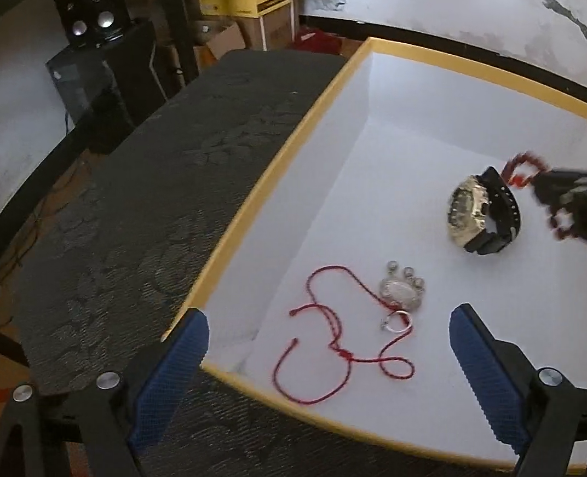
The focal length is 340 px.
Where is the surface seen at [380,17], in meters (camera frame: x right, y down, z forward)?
(0.389, -1.035, 1.288)

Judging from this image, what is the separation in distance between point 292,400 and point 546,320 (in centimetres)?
20.9

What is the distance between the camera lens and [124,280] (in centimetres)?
27.1

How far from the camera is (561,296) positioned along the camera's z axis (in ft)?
0.716

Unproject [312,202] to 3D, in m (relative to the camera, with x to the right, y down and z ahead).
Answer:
(0.016, -0.029, 0.269)

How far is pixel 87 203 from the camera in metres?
0.327

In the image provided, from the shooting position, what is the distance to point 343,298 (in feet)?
0.803

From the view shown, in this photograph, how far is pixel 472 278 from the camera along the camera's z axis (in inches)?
9.51

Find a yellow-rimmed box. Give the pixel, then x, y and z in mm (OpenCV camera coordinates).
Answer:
(270, 171), at (-13, -36, 177)

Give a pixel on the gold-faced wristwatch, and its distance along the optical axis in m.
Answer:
[483, 214], 0.227 m

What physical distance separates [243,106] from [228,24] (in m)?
0.868

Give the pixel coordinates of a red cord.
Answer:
[344,355]

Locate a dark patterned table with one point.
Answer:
(149, 203)

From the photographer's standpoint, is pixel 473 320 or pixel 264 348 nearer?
pixel 473 320

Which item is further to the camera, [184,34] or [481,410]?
[184,34]

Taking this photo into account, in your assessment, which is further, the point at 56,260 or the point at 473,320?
the point at 56,260

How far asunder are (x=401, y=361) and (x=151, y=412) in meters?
0.184

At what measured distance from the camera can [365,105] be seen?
325mm

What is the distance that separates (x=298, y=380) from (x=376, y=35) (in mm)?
1616

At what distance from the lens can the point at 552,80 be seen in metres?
1.096

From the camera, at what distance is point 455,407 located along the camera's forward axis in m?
0.190
